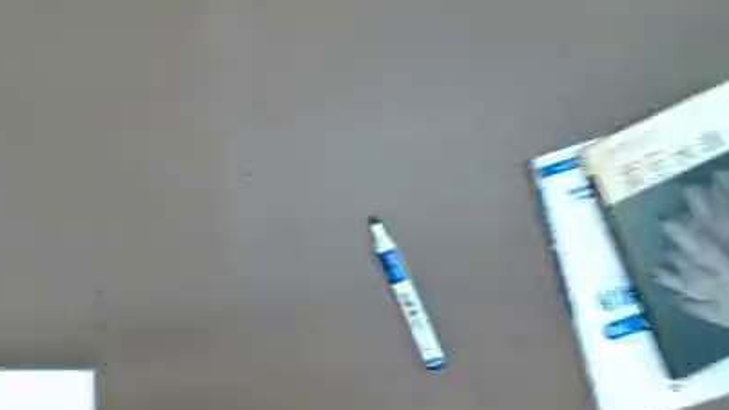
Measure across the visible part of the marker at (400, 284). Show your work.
Physical span ≈ 13.8 cm
Endpoints: (371, 216), (438, 369)
Span in the image = √((438 − 371)² + (369 − 216)²) = 167 px
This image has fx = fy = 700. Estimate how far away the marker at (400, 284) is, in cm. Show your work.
Depth = focal length × physical span / span in the image = 700 × 13.8 / 167 = 57.8 cm
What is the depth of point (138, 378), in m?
0.585
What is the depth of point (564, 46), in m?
0.570
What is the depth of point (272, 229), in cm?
57.7
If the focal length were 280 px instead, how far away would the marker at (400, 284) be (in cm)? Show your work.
Depth = focal length × physical span / span in the image = 280 × 13.8 / 167 = 23.1 cm
